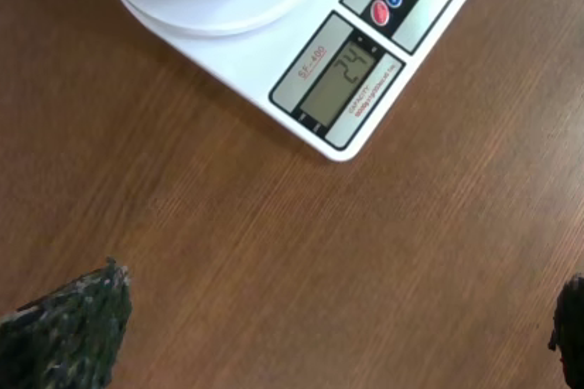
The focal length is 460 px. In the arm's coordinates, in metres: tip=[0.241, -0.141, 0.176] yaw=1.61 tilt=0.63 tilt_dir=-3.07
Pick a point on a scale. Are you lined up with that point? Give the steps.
Scale: pixel (313, 31)
Going straight down, the gripper lands at: (355, 246)
Error right in the picture ≈ -0.027 m
Error up in the picture ≈ 0.127 m
Picture right, in the arm's axes = (cos(yaw), sin(yaw)) = (cos(1.61), sin(1.61)) = (-0.039, 0.999)
Picture up, in the arm's axes = (-sin(yaw), cos(yaw)) = (-0.999, -0.039)
Move = error right * picture right + error up * picture up = -0.027 * (-0.039, 0.999) + 0.127 * (-0.999, -0.039) = (-0.126, -0.032) m
Target = tip + move = (0.241, -0.141) + (-0.126, -0.032) = (0.115, -0.173) m
Distance to move = sqrt((-0.126)^2 + (-0.032)^2) = 0.130 m
Lined up (within 0.02 m)? 0.130 >= 0.02, so no
